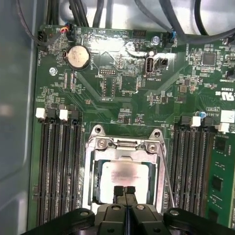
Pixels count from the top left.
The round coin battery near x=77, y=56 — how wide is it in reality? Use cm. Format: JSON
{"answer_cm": 2.2}
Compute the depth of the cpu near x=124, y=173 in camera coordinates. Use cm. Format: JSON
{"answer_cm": 17.7}
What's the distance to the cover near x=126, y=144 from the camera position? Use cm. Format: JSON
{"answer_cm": 17.8}
